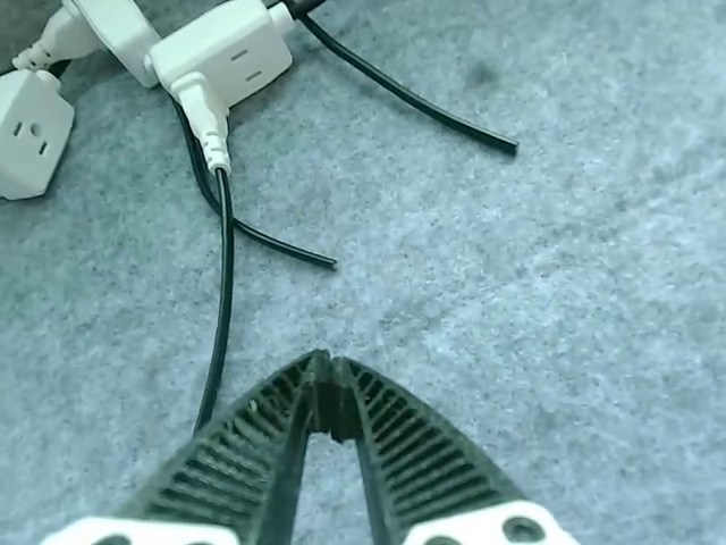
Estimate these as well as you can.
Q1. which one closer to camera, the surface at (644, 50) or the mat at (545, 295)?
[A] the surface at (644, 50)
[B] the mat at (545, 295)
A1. B

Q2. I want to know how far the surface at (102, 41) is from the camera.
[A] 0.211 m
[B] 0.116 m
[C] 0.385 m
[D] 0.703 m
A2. A

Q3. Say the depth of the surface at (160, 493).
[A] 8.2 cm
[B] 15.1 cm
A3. A

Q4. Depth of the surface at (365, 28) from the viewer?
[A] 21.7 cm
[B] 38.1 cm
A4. A

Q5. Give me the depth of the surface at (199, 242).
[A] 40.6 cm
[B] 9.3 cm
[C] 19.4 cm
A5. C

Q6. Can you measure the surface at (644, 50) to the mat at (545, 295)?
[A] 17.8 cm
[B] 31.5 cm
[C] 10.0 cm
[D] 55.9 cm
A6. C

